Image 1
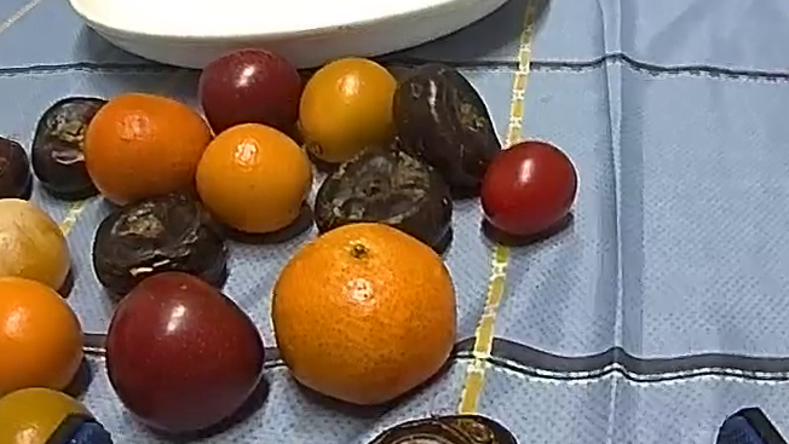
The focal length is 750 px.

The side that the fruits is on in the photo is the left.
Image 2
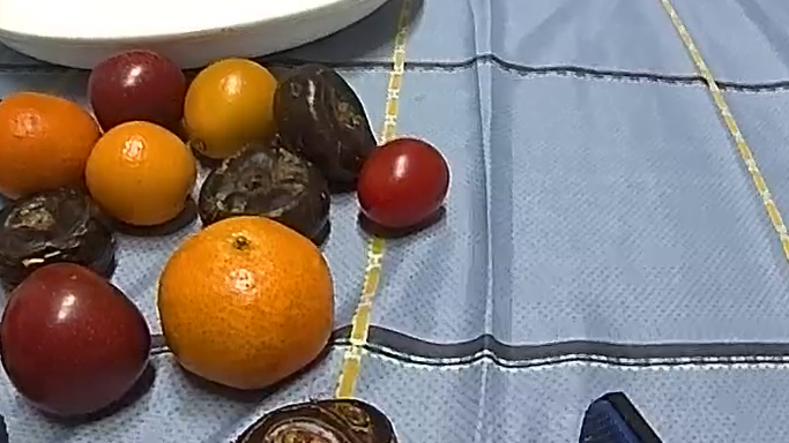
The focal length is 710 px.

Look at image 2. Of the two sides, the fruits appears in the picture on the left.
